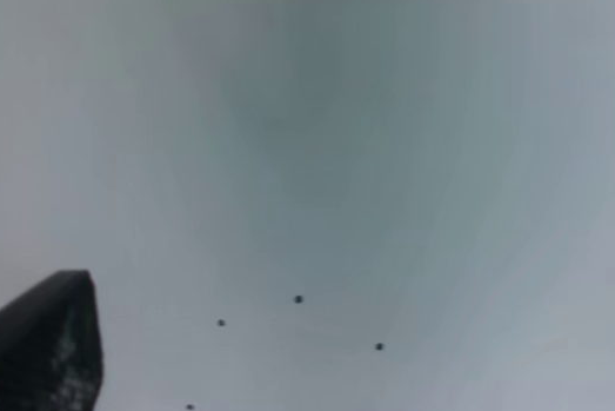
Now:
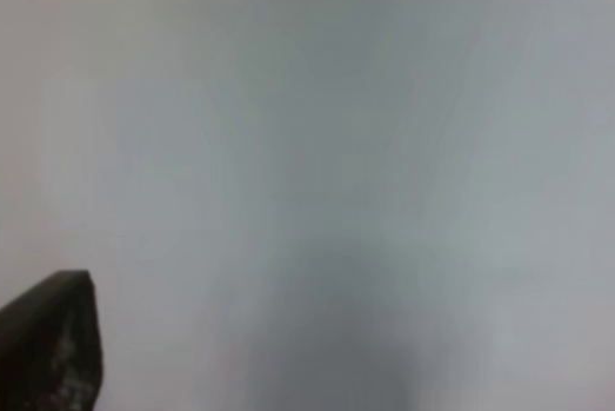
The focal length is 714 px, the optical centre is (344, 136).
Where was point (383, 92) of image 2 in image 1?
out of view
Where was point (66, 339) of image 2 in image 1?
on the gripper
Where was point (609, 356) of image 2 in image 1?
out of view
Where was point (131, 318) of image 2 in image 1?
out of view
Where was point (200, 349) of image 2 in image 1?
out of view
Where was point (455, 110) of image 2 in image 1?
out of view
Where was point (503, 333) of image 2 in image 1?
out of view
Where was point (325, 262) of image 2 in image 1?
out of view
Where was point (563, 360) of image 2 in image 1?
out of view
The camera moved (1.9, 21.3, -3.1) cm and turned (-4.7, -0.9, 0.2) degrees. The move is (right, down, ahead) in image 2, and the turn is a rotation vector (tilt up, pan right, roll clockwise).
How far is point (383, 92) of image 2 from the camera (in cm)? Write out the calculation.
In image 1: out of view, so can't triangulate
Depth ≈ 33.4 cm
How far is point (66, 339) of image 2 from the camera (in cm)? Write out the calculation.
In image 1: it moves with the camera, so can't triangulate
Depth ≈ 11.6 cm
